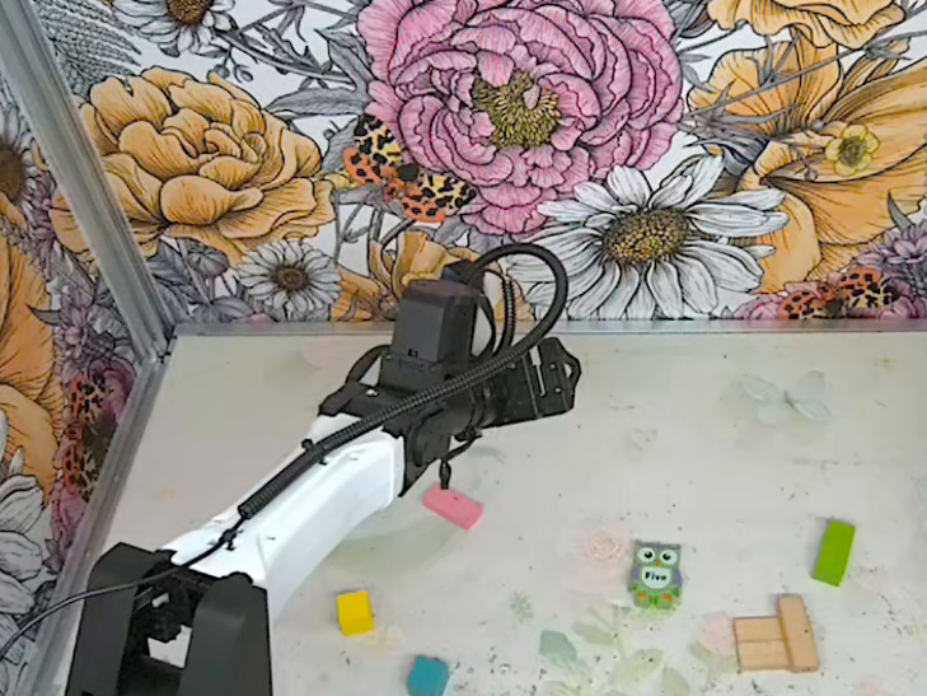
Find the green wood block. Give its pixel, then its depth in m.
(834, 538), 1.015 m
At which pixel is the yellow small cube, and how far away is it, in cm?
(355, 607), 97.0 cm
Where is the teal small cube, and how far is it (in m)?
(427, 678), 0.934 m
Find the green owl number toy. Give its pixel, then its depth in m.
(655, 577), 0.986 m
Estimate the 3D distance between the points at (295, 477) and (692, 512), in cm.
56.3
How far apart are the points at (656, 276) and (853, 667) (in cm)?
53.2
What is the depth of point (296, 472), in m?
0.596
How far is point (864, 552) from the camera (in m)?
1.029
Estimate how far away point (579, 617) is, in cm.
98.5
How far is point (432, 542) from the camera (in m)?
1.041
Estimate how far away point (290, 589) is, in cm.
55.9
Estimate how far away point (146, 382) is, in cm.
125.5
